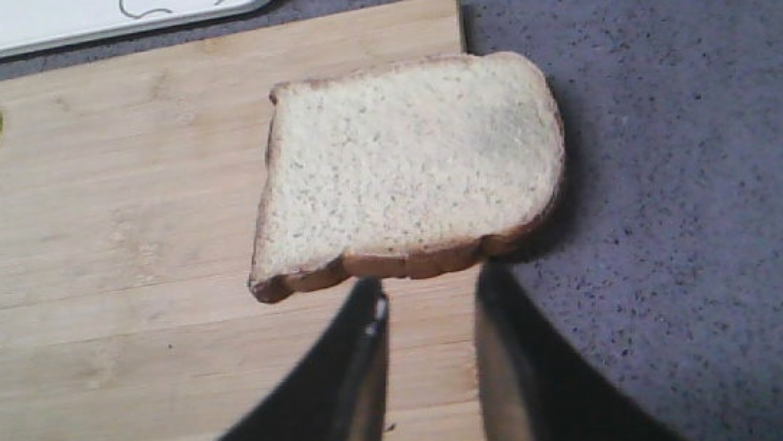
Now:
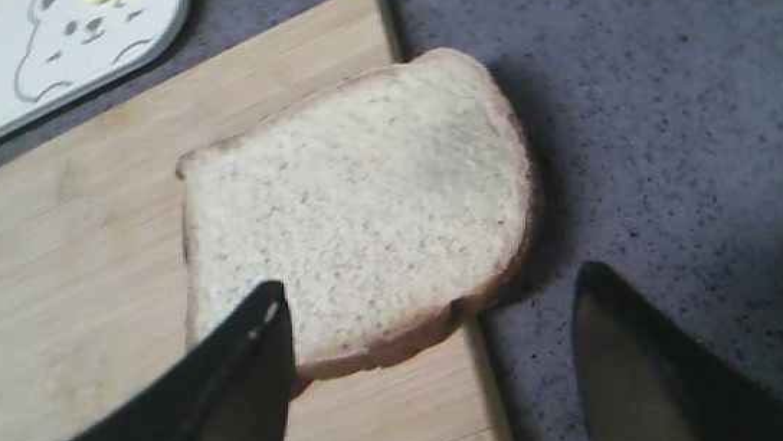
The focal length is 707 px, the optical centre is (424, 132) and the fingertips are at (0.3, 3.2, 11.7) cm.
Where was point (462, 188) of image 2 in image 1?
[508, 157]
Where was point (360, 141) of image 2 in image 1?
[430, 106]
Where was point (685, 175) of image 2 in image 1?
[677, 197]
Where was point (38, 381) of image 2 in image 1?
[105, 231]
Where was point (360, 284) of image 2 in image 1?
[411, 209]
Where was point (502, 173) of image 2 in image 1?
[541, 153]
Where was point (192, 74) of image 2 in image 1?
[285, 28]
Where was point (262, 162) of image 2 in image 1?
[345, 103]
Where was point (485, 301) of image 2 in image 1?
[507, 245]
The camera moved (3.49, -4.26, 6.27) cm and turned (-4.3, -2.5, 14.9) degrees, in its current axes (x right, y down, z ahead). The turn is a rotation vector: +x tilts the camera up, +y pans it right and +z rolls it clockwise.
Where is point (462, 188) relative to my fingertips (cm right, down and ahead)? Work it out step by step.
Match in image 1: (508, 157)
Lens distortion: small
Corrected for the turn = (508, 157) rotated by (4.3, 2.5, -14.9) degrees = (536, 78)
Shift in y = 78 - 188 = -110 px
Pixels from centre = 78 - 132 = -54 px
Depth = (focal length · move down - pixels from centre · move ahead) / shift = (707 · (-4.26) - (-54) · 6.27) / (-110) = (-3011.82 - (-338.58)) / (-110) = -2673.24 / (-110) = 24.3 cm
Right of the camera = (x - centre x) · depth / focal length = (462 - 424) · 24.3 / 707 = 1.3 cm
Down from the camera = (y - centre y) · depth / focal length = (188 - 132) · 24.3 / 707 = 1.9 cm
Offset = (right, down, depth) - fingertips = (1.3, 1.9, 24.3) - (0.3, 3.2, 11.7) = (1.0, -1.3, 12.6) cm
If I closed now, would that point be between the fingertips? no
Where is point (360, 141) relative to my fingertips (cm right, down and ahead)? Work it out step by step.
Match in image 1: (430, 106)
Lens distortion: small
Corrected for the turn = (430, 106) rotated by (4.3, 2.5, -14.9) degrees = (447, 48)
Shift in y = 48 - 141 = -93 px
Pixels from centre = 48 - 132 = -84 px
Depth = (focal length · move down - pixels from centre · move ahead) / shift = (707 · (-4.26) - (-84) · 6.27) / (-93) = (-3011.82 - (-526.68)) / (-93) = -2485.14 / (-93) = 26.7 cm
Right of the camera = (x - centre x) · depth / focal length = (360 - 424) · 26.7 / 707 = -2.4 cm
Down from the camera = (y - centre y) · depth / focal length = (141 - 132) · 26.7 / 707 = 0.3 cm
Offset = (right, down, depth) - fingertips = (-2.4, 0.3, 26.7) - (0.3, 3.2, 11.7) = (-2.7, -2.9, 15.0) cm
If I closed now, would that point be between the fingertips? no
